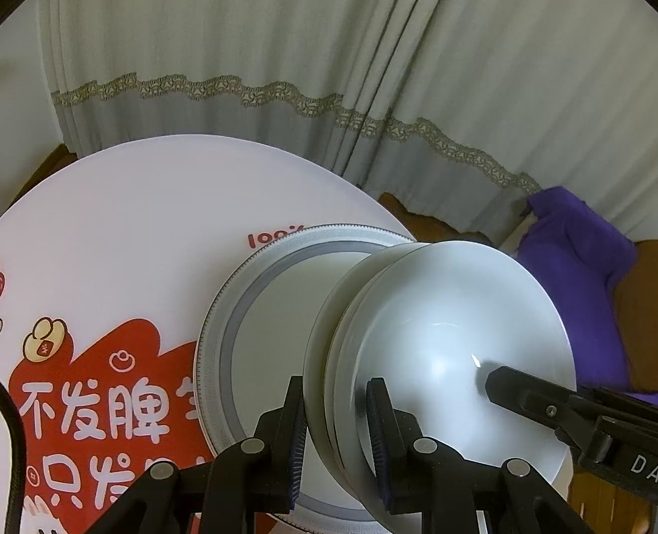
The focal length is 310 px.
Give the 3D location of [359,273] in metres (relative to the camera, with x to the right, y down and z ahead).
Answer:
(0.013, 0.003, 0.129)

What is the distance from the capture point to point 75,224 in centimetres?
26.1

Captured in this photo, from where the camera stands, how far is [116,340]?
219 mm

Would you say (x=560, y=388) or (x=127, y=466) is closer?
(x=560, y=388)

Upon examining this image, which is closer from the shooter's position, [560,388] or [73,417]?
[560,388]

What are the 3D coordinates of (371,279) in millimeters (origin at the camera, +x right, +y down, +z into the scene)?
(17, 5, 124)

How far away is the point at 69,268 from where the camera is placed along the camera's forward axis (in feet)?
0.778

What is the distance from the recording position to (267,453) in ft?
0.234

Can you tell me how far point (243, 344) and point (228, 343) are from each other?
12 millimetres

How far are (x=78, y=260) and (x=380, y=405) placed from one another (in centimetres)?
30.9

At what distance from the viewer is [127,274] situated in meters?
0.254

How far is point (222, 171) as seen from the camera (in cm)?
35.0

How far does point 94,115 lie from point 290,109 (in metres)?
0.918

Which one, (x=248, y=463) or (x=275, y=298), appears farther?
(x=275, y=298)

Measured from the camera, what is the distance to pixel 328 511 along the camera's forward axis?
0.145 m

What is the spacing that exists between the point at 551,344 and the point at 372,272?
0.378ft

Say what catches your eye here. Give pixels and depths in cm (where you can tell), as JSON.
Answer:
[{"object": "purple cloth", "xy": [579, 269], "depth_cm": 88.6}, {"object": "round table", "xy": [102, 240], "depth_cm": 26.3}, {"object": "grey curtain", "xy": [286, 61]}]

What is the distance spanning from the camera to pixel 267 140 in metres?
1.017
